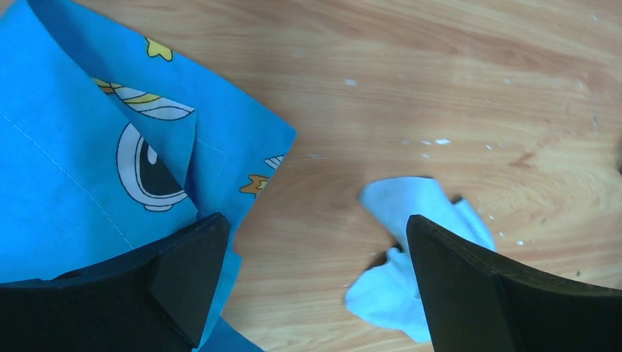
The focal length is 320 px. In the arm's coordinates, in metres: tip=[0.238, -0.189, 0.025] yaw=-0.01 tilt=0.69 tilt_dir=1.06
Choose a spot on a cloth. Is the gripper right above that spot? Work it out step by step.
Cloth: pixel (383, 298)
Spot straight below the gripper: (302, 204)
Error right in the picture: about 0.056 m
Error up in the picture: about -0.072 m
Picture right, in the arm's axes = (cos(yaw), sin(yaw)) = (cos(-0.01), sin(-0.01)) = (1.000, -0.010)
Picture up, in the arm's axes = (-sin(yaw), cos(yaw)) = (0.010, 1.000)
Move = error right * picture right + error up * picture up = 0.056 * (1.000, -0.010) + (-0.072) * (0.010, 1.000) = (0.055, -0.073) m
New position = tip + move = (0.238, -0.189) + (0.055, -0.073) = (0.293, -0.262) m
Distance to move = sqrt(0.055^2 + (-0.073)^2) = 0.091 m
Lined up (within 0.02 m)? 0.091 >= 0.02, so no
